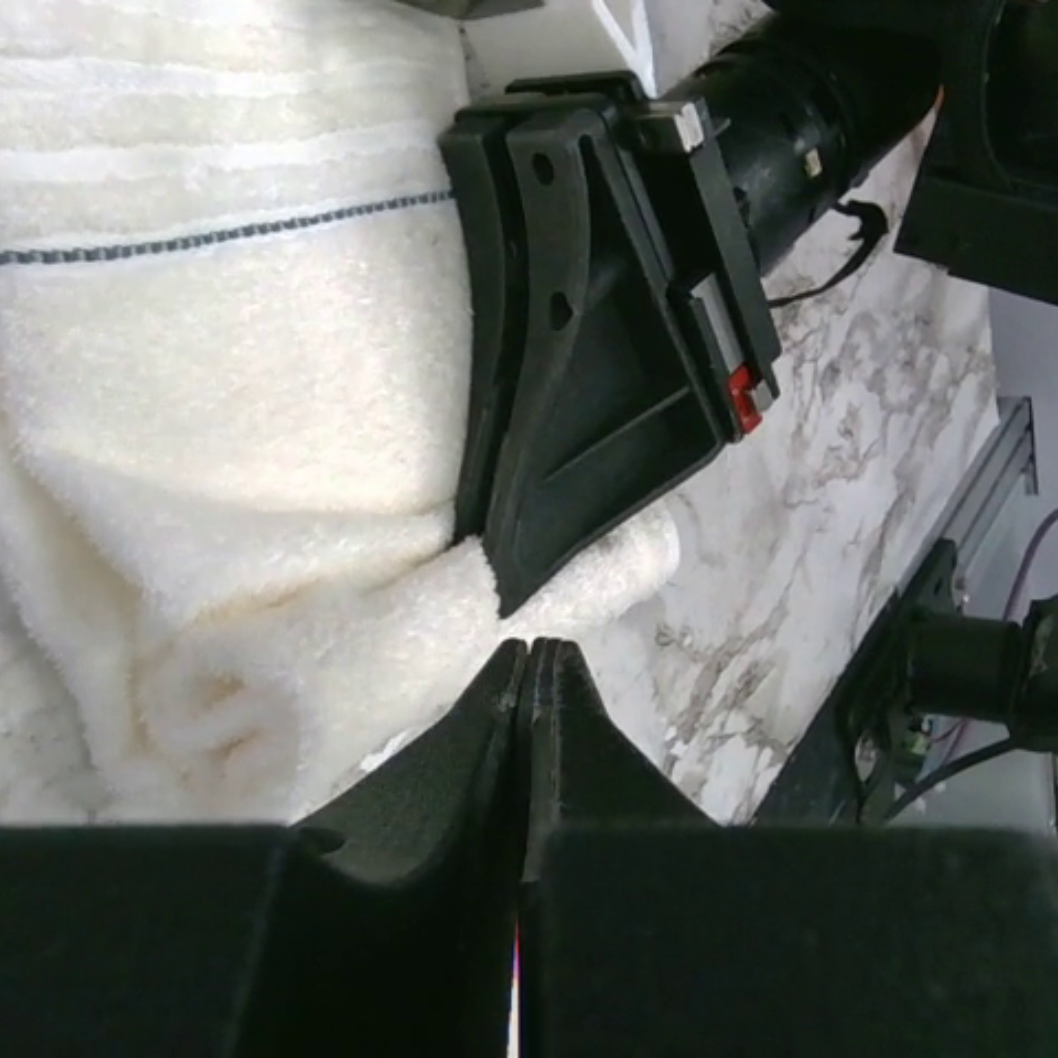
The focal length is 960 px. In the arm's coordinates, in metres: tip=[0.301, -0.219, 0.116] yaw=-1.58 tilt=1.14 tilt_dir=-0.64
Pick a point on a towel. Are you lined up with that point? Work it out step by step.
Towel: pixel (137, 188)
Going straight down, the gripper lands at: (251, 621)
Error right in the image: about -0.013 m
Error up in the image: about 0.086 m
Image right, in the arm's axes = (cos(yaw), sin(yaw)) = (cos(-1.58), sin(-1.58)) = (-0.009, -1.000)
Image up, in the arm's axes = (-sin(yaw), cos(yaw)) = (1.000, -0.009)
Move = error right * image right + error up * image up = -0.013 * (-0.009, -1.000) + 0.086 * (1.000, -0.009) = (0.086, 0.012) m
New position = tip + move = (0.301, -0.219) + (0.086, 0.012) = (0.387, -0.207) m
Length of the move = sqrt(0.086^2 + 0.012^2) = 0.087 m
Lined up (within 0.02 m)? 0.087 >= 0.02, so no
